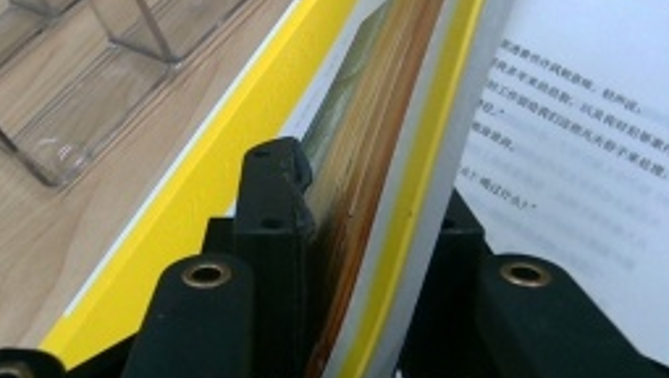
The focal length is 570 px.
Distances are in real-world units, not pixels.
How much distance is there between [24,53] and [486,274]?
303mm

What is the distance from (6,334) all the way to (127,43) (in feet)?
0.483

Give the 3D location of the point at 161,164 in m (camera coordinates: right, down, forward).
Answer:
(-0.074, -0.011, 0.238)

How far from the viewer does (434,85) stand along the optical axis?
8.0 cm

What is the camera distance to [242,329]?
0.216 ft

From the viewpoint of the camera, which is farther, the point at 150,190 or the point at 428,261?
the point at 150,190

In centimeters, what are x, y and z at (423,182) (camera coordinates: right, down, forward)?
(1.2, -0.1, 7.8)

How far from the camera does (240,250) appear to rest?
0.082 meters

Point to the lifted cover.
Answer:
(384, 108)

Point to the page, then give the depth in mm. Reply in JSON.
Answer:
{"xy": [636, 108], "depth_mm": 164}

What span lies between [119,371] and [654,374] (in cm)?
6.1

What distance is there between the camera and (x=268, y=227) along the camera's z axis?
0.086 metres

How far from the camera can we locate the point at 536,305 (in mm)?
72

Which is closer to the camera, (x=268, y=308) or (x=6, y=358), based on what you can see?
(x=6, y=358)

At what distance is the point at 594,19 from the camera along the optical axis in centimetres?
17.4

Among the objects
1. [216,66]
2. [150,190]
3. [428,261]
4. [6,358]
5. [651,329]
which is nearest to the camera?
[6,358]

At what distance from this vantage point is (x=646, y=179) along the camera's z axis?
160 millimetres

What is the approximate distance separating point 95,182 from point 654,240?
8.05 inches

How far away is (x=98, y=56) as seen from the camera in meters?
0.280
